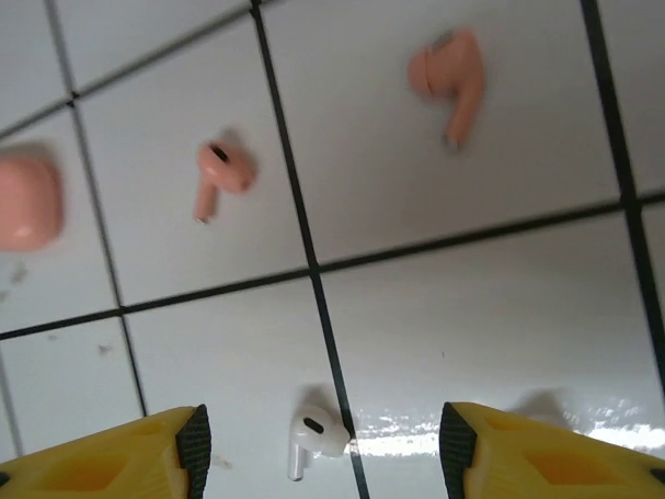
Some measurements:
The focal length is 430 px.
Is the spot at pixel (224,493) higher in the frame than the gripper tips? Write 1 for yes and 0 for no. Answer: 0.
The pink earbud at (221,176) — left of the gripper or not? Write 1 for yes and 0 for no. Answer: 1
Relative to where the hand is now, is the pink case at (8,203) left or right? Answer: Left.
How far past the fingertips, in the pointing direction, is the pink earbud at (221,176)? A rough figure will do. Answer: 0.09 m ahead.
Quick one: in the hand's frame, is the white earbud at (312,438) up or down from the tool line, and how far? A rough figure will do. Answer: Go 0.05 m down.
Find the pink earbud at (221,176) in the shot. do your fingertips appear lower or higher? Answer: In the shot, the fingertips appear lower than the pink earbud at (221,176).
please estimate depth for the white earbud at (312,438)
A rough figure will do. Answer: The depth is 0.16 m.
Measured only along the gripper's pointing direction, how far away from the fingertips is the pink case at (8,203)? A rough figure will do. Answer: Approx. 0.12 m.
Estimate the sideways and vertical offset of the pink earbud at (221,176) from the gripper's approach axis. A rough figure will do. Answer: Move the gripper 0.04 m left and 0.03 m up.
